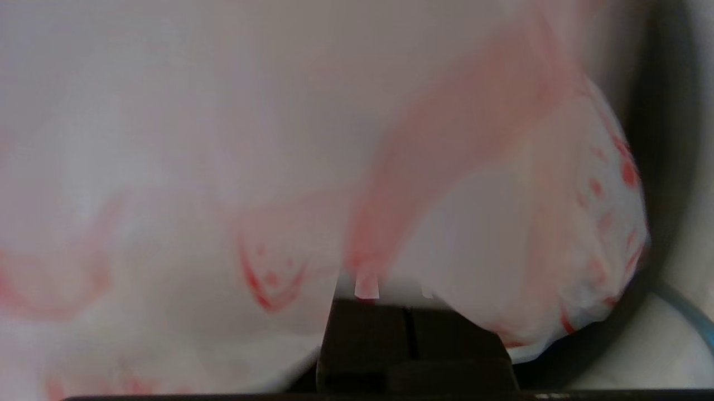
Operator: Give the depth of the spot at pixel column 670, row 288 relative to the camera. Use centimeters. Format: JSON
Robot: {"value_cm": 31.8}
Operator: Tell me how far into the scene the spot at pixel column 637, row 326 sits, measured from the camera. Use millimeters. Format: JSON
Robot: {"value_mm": 337}
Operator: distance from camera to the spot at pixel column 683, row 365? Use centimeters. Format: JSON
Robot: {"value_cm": 32.6}
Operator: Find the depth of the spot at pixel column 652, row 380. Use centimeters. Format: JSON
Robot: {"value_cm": 33.5}
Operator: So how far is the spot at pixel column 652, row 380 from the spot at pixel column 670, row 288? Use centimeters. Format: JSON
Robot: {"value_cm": 9.4}
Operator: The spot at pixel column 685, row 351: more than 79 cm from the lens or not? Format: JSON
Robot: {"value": false}
